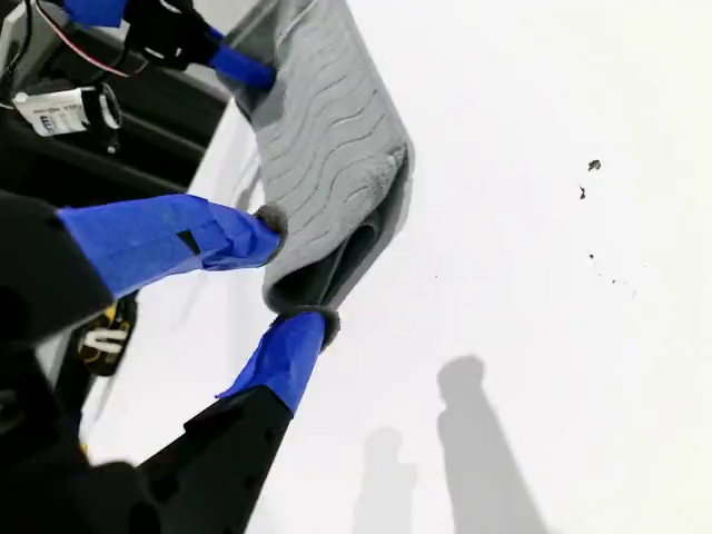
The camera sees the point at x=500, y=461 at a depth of 5.7 in.
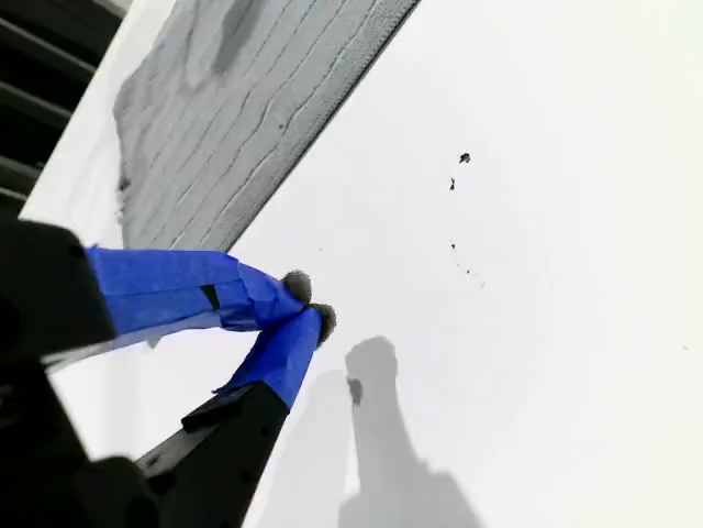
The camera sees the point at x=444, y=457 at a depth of 5.2 in.
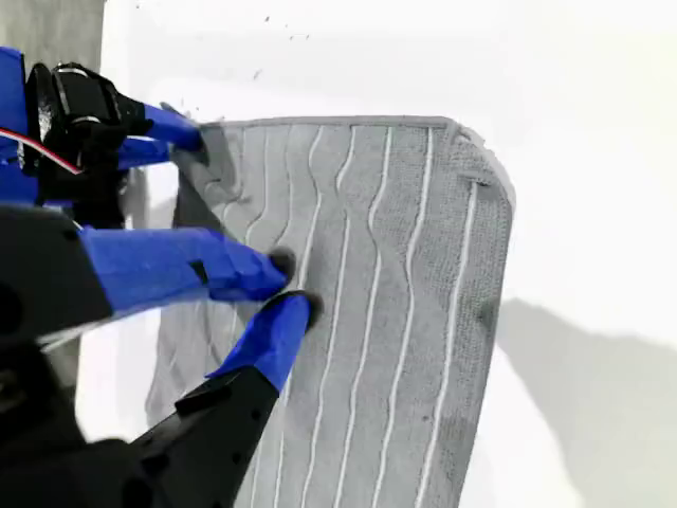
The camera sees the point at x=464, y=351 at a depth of 8.7 in.
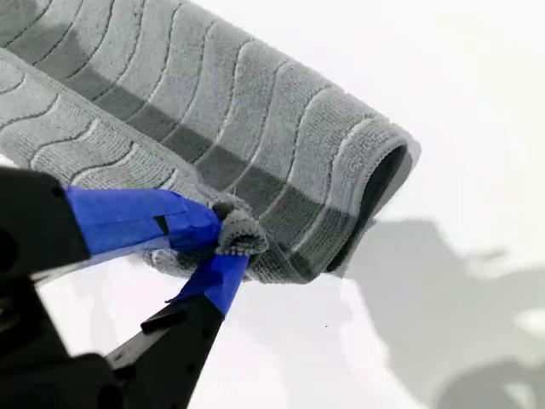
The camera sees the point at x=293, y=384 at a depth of 9.5 in.
